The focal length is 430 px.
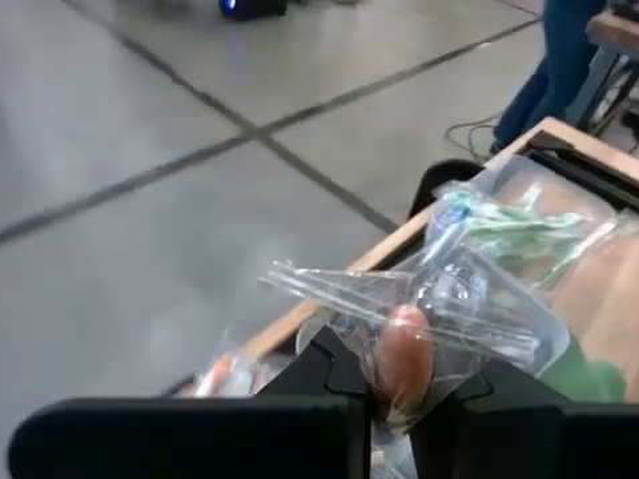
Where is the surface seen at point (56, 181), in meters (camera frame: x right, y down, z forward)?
(-1.070, -0.236, 1.813)

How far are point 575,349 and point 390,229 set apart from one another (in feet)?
4.697

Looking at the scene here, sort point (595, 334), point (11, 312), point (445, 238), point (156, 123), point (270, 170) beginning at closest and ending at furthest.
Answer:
point (445, 238) → point (595, 334) → point (11, 312) → point (270, 170) → point (156, 123)

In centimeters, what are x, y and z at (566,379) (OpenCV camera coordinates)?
(22.0, 12.5, 36.9)

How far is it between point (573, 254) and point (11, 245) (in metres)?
1.733

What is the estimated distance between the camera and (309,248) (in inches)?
66.36

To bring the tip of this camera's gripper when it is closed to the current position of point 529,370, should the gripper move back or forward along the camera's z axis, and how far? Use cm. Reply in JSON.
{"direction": "forward", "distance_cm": 23.4}

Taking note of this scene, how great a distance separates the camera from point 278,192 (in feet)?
6.269

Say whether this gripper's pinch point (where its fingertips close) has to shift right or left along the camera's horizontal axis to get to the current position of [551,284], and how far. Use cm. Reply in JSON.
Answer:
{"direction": "right", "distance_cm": 23.0}

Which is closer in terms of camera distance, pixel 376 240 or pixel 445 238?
pixel 445 238

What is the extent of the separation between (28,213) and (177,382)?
946mm

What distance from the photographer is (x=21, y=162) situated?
6.136 feet

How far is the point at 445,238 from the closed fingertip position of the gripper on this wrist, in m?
0.304

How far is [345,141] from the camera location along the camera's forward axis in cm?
227.1

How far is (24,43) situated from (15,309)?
2022 millimetres

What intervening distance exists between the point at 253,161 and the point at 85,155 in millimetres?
728

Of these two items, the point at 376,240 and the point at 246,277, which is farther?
the point at 376,240

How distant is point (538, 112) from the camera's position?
185.2cm

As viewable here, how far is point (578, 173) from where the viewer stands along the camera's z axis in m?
0.639

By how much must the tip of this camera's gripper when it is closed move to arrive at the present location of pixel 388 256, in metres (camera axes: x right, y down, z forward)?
(0.060, -0.002, 0.365)

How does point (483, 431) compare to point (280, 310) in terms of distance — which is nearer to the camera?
point (483, 431)

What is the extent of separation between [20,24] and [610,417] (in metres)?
3.586

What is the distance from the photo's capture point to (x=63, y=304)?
1.398 m

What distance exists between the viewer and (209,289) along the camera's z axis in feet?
4.899

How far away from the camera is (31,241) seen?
156.4cm

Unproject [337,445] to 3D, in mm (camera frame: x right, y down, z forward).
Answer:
(2, 17, 35)

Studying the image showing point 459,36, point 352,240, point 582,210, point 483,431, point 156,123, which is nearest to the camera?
point 483,431
